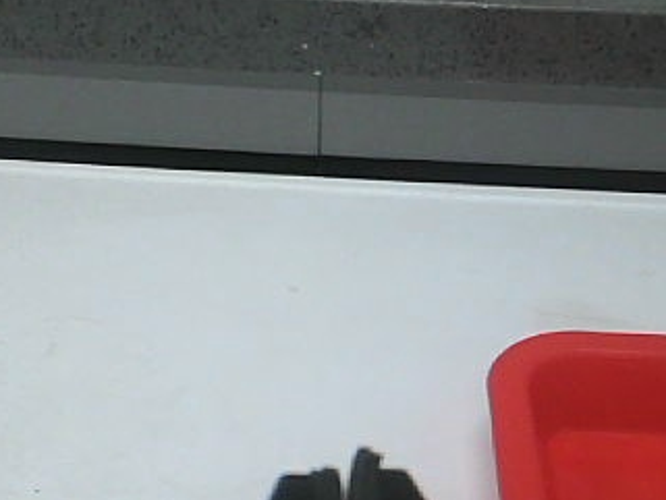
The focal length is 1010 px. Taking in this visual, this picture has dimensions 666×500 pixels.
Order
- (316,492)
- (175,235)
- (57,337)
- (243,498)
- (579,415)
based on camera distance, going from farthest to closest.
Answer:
(175,235), (57,337), (579,415), (243,498), (316,492)

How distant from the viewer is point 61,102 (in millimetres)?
551

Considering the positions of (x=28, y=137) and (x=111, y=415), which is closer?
(x=111, y=415)

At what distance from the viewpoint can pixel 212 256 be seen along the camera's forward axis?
47.7 cm

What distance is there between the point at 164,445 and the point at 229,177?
0.712 ft

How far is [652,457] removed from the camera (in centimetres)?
35.8

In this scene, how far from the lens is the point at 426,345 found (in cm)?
41.9

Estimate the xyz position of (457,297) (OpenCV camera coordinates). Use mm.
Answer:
(56, 21, 452)

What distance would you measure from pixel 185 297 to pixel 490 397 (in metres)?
0.161

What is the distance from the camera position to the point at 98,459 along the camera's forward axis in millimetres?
355

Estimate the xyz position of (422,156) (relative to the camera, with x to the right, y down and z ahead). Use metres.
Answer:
(0.048, -0.051, 0.555)

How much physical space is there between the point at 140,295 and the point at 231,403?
0.284 feet

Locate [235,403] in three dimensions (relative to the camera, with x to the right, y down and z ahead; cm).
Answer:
(-3.7, 5.8, 38.4)

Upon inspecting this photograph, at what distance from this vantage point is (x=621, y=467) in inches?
13.89

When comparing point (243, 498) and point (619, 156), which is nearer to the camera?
point (243, 498)

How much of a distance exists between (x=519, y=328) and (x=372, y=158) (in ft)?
0.537

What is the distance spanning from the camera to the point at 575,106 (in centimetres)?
53.0

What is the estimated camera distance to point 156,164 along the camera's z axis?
563 millimetres

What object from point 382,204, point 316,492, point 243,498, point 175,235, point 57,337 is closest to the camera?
point 316,492

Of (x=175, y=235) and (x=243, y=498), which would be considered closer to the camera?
(x=243, y=498)

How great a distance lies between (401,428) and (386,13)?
8.74 inches

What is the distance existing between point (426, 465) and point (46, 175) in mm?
288

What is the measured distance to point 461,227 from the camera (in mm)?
509
